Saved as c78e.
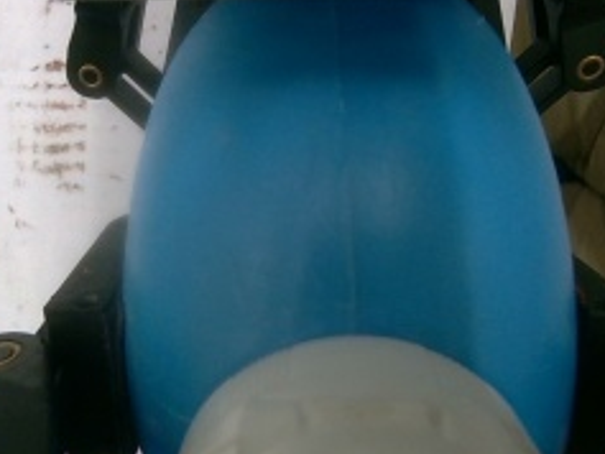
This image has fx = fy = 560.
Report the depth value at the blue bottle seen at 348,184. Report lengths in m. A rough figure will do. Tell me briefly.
About 0.06m.

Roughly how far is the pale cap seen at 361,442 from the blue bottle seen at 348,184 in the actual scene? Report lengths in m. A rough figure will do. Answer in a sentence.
That's roughly 0.03m.

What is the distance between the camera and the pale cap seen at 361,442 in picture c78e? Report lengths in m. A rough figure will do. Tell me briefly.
Estimated at 0.05m.

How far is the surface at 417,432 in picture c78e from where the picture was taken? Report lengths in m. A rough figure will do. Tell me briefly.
Somewhere near 0.05m.

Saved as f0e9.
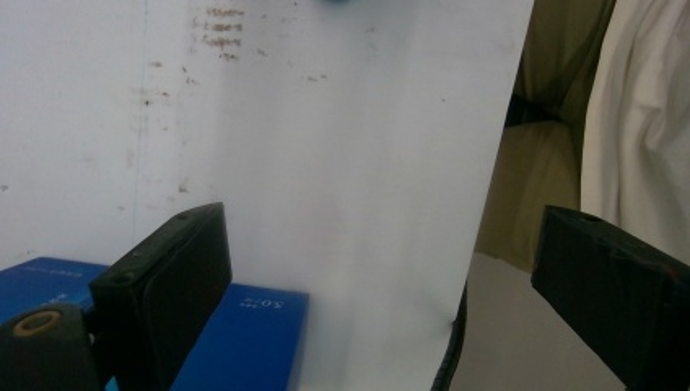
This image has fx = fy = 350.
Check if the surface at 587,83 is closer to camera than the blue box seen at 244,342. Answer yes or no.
no

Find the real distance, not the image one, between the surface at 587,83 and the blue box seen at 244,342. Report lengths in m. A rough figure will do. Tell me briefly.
Just about 0.41m.

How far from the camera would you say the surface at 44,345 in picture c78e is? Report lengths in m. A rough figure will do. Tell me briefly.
About 0.07m.

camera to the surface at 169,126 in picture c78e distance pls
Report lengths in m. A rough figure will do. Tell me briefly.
Roughly 0.07m from the viewpoint.

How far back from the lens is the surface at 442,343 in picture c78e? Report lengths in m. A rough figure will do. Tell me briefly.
Around 0.06m.

